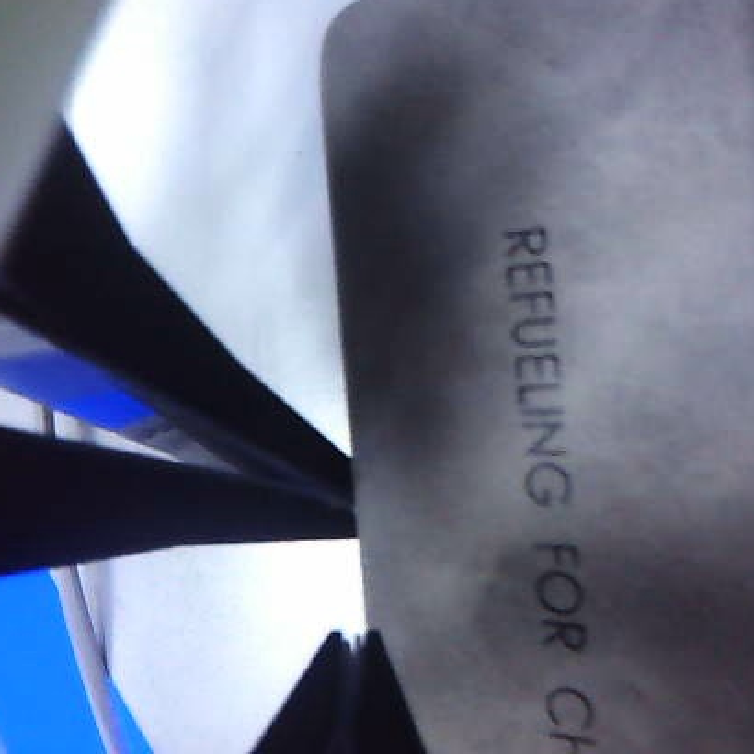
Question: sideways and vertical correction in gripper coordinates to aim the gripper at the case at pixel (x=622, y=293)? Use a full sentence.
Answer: In the end effector's frame, pointing the fingers straight at the case at pixel (x=622, y=293) calls for a shift of 3.2 cm to the right and 3.0 cm up.

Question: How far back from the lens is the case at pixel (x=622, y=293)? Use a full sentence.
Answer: The z-distance from the camera to the case at pixel (x=622, y=293) is 10.3 cm.

